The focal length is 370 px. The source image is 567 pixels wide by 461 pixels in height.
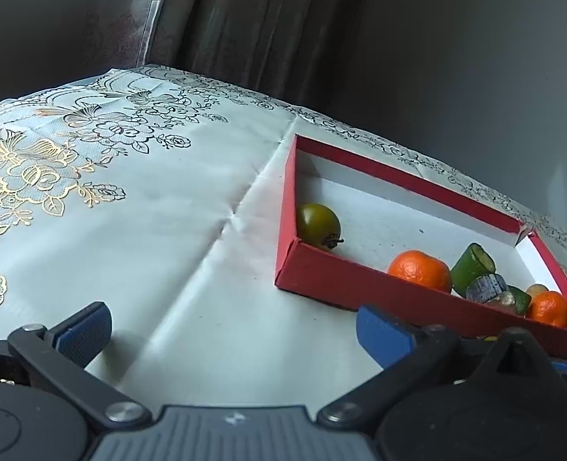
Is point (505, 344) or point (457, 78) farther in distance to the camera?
point (457, 78)

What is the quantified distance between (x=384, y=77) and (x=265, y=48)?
0.54 metres

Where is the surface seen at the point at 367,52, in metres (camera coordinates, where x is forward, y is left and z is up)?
(1.194, -0.316, 0.625)

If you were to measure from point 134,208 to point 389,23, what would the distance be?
1.24 meters

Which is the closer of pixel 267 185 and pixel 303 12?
pixel 267 185

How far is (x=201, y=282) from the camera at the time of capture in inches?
7.70

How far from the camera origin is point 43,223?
7.20 inches

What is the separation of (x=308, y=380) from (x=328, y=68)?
4.135ft

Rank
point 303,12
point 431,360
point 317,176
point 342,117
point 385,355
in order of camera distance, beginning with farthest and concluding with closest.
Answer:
1. point 342,117
2. point 303,12
3. point 317,176
4. point 385,355
5. point 431,360

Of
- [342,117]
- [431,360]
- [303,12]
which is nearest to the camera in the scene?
[431,360]

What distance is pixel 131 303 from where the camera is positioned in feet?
0.54

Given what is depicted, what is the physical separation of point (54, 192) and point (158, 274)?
99mm

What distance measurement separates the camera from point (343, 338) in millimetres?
197

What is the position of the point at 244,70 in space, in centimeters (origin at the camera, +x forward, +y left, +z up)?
(83.1, 8.8, 38.4)

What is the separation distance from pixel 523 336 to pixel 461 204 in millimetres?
327

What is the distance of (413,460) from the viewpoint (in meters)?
0.05

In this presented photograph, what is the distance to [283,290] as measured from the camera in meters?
0.21

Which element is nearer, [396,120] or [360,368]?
[360,368]

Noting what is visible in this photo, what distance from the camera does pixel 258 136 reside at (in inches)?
16.57

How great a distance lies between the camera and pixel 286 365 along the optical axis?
0.17 metres

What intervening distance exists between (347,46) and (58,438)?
1.39 m

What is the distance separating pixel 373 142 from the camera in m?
0.58

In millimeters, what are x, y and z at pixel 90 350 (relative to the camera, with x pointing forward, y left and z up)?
(110, 65, -42)
